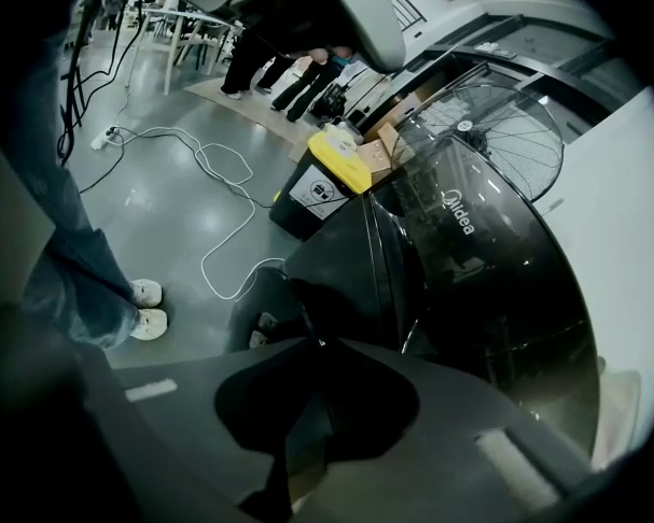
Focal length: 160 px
depth difference (the point at [296, 118] farther than the point at [199, 264]): 40.1 inches
camera-to-point at [246, 205] distance: 34.3 inches
the point at [185, 265] z distance from camera: 22.2 inches
